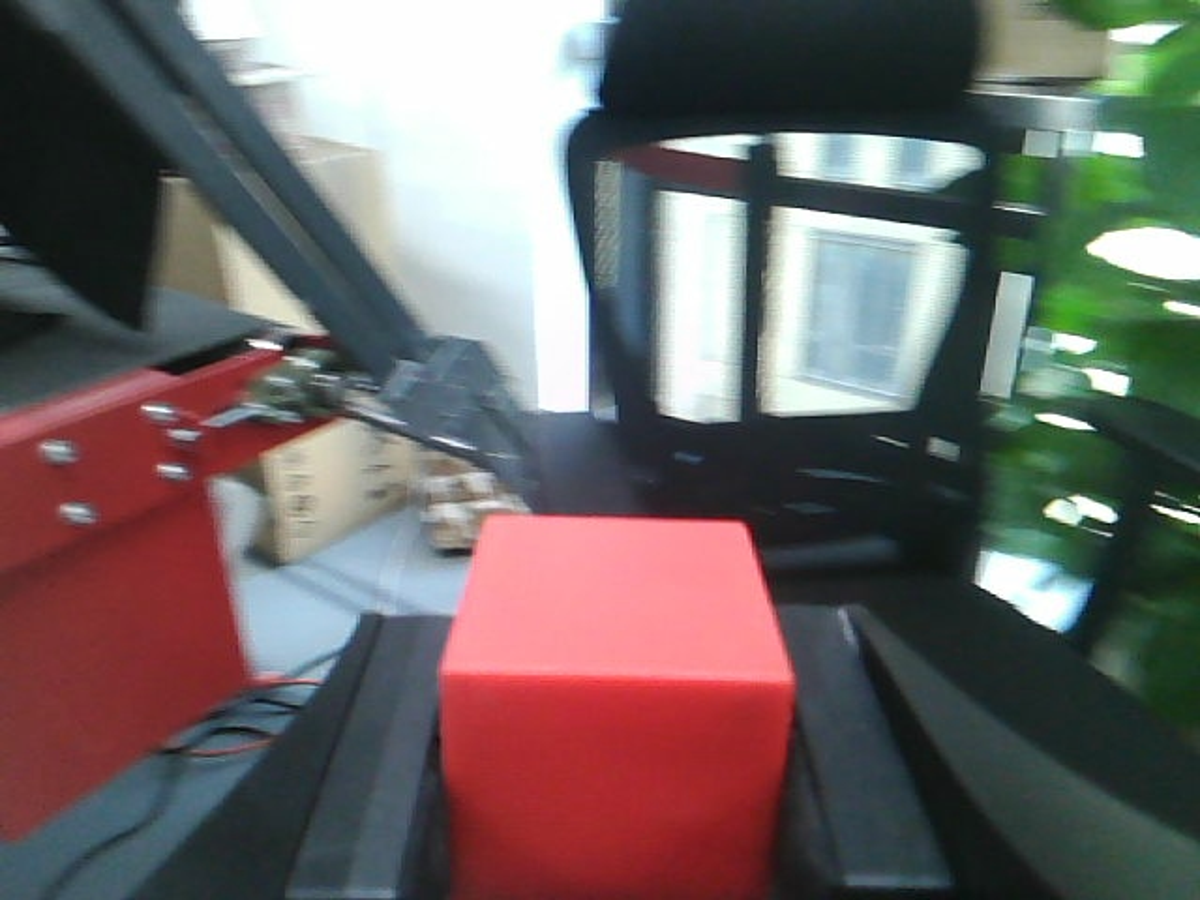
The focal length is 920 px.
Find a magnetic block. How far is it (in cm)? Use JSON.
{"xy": [614, 704], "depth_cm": 8.2}
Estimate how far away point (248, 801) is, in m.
0.078
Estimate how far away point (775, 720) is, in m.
0.093
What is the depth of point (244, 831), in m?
0.077
